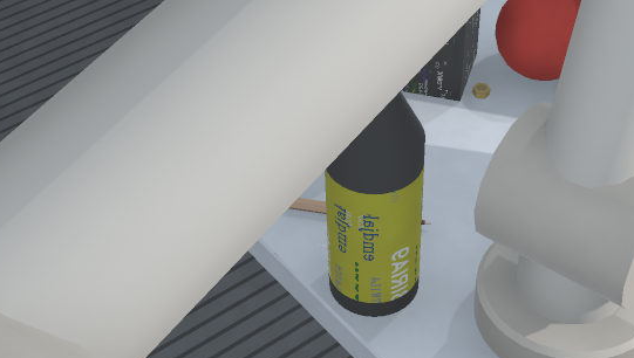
Comparing the bottle at (x=377, y=214) with the surface at (x=452, y=85), the object at greater depth is the surface at (x=452, y=85).
Comparing the surface at (x=613, y=315) with the surface at (x=321, y=205), the object at greater depth is the surface at (x=321, y=205).
Comparing the surface at (x=308, y=47) with the surface at (x=305, y=210), the object at greater depth is the surface at (x=305, y=210).
Comparing the surface at (x=539, y=55) with the surface at (x=359, y=231), the object at greater depth is the surface at (x=539, y=55).
The bottle at (x=377, y=214) lies at a distance from the surface at (x=308, y=47) of about 38.9 cm.
